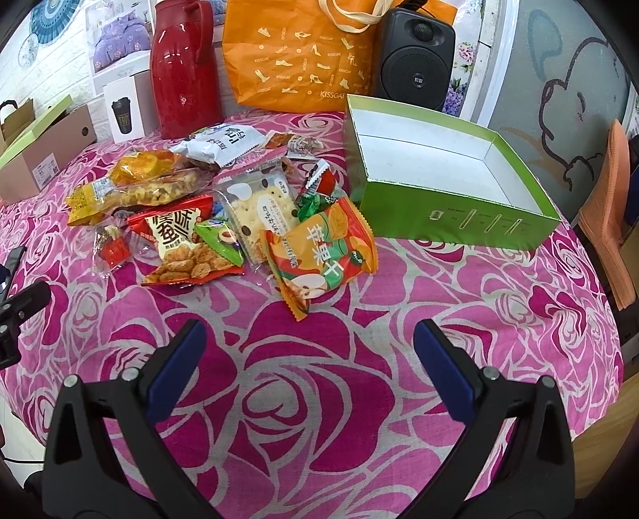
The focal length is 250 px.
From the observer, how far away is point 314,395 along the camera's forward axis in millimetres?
137

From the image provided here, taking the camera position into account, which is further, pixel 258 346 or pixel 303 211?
pixel 303 211

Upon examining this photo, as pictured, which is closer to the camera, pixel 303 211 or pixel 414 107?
pixel 303 211

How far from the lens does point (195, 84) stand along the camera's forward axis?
32.2 centimetres

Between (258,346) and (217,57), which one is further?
(217,57)

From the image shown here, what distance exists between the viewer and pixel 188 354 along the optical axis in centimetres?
8.4

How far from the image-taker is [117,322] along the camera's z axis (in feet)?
0.51

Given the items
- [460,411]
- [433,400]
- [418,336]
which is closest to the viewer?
[460,411]

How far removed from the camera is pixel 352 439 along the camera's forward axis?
0.12m

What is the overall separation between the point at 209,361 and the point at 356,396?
0.331 ft

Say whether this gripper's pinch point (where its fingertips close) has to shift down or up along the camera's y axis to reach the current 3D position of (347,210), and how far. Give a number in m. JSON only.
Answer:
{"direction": "up", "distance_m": 0.072}

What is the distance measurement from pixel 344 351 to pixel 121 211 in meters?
0.24

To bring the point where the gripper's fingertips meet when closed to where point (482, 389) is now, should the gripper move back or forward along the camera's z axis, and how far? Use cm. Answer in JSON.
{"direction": "back", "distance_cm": 7.5}

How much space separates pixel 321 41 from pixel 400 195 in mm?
339

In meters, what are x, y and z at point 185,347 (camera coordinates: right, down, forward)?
(-0.048, 0.038, 0.082)

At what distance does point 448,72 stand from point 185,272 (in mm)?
443

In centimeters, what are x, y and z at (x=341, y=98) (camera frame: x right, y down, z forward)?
(6.3, -29.0, 39.8)

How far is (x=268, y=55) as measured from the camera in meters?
0.31

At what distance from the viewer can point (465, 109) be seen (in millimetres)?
419

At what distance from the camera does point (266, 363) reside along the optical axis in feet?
0.49

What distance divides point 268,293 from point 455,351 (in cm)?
14.3

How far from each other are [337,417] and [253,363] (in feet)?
0.22

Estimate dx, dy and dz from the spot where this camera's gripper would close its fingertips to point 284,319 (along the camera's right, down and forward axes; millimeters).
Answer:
(-18, 13, 45)

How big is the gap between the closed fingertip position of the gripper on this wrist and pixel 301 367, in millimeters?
45

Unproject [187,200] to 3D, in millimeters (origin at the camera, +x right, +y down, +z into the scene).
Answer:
(-111, -47, 204)

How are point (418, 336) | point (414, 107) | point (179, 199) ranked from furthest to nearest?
point (414, 107) > point (179, 199) > point (418, 336)

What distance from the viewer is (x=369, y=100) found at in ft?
0.98
